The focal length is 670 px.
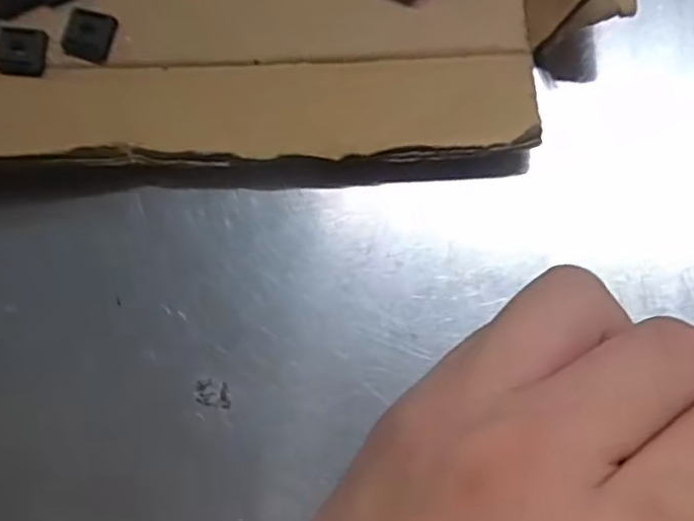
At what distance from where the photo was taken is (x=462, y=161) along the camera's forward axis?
0.188 meters

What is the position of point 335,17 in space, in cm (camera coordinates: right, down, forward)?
(-0.3, -7.4, 20.7)

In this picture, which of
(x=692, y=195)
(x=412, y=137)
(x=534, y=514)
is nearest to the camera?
(x=534, y=514)

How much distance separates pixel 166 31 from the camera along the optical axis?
21.0 centimetres

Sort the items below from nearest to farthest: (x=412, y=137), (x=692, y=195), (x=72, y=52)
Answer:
(x=412, y=137), (x=72, y=52), (x=692, y=195)

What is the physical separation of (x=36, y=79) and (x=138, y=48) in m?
0.031

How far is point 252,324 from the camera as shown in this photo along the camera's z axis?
0.426 meters

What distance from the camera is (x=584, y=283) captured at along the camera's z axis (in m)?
0.148

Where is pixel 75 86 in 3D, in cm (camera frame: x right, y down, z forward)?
(-8.0, -5.2, 20.6)

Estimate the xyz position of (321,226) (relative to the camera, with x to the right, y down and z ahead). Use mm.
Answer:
(-16, -22, 444)

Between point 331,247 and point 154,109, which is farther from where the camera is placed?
point 331,247

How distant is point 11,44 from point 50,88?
0.017m

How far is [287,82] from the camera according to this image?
20.1 cm

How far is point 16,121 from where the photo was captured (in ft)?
0.650

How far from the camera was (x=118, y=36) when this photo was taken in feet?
0.689

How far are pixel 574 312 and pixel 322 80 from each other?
10.3 cm

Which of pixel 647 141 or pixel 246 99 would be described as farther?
pixel 647 141

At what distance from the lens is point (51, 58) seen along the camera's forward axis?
208 millimetres

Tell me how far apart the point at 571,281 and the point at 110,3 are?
0.162 metres

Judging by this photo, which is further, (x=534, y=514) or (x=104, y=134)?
(x=104, y=134)

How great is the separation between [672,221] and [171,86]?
1.064 ft

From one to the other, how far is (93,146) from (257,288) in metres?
0.241

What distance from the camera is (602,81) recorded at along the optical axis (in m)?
0.379
